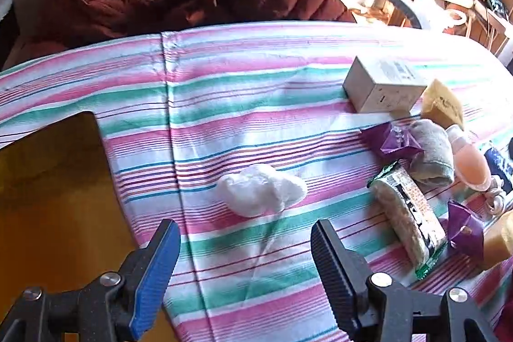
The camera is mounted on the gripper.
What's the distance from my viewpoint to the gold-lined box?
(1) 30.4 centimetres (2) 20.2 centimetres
2

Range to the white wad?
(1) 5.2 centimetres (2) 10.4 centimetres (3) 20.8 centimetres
3

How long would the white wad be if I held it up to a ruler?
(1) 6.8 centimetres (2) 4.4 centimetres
1

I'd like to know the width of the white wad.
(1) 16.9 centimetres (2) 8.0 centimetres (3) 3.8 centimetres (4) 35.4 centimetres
3

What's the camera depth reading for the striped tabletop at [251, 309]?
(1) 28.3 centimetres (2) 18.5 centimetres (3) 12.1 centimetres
2

